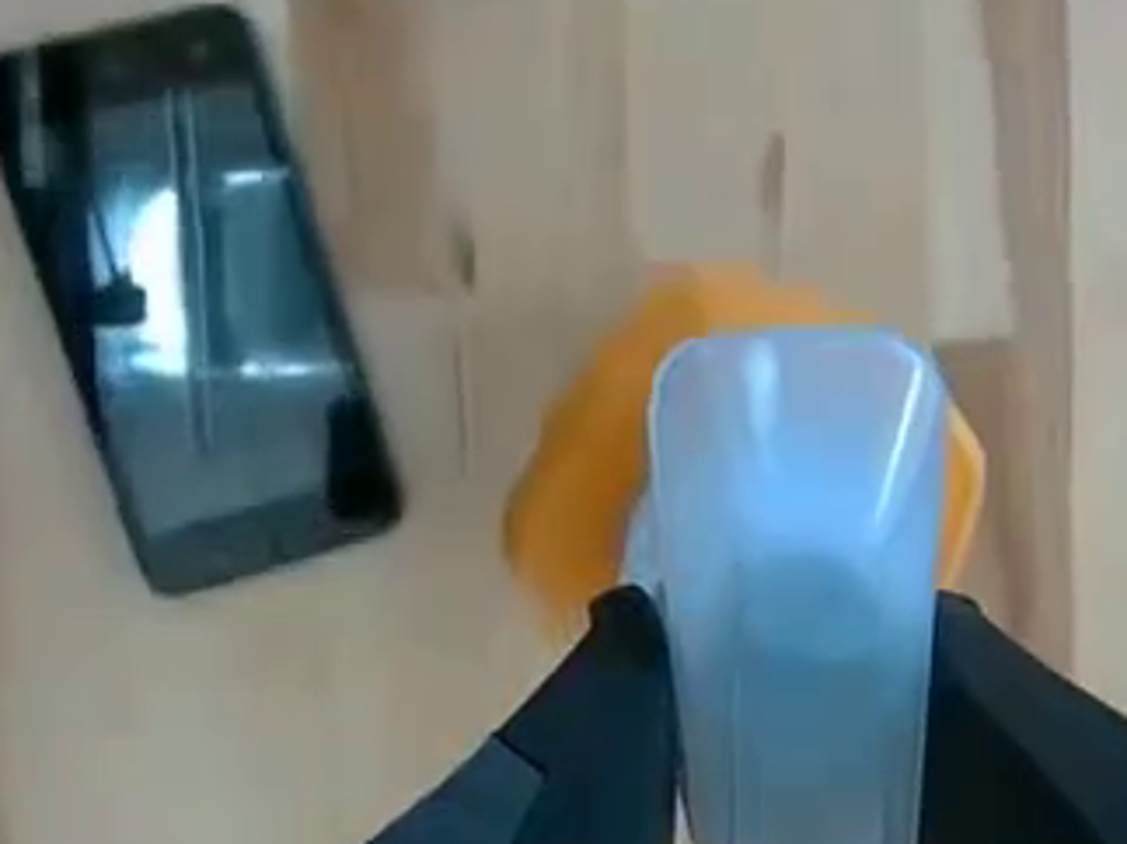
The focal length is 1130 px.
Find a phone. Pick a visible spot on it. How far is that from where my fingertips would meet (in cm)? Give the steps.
Where the fingertips would meet: pixel (817, 652), depth ≈ 10.9 cm
Phone: pixel (130, 116), depth ≈ 30.6 cm
Ahead = object depth - fingertip depth = 30.6 - 10.9 = 19.7 cm
Right of the fingertips ≈ -16.8 cm
Down from the fingertips ≈ -11.2 cm
Distance = √(ahead² + right² + down²) = √(19.7² + (-16.8)² + (-11.2)²) = 28.2 cm
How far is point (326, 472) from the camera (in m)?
0.32
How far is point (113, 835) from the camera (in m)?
0.32
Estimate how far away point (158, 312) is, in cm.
31.1
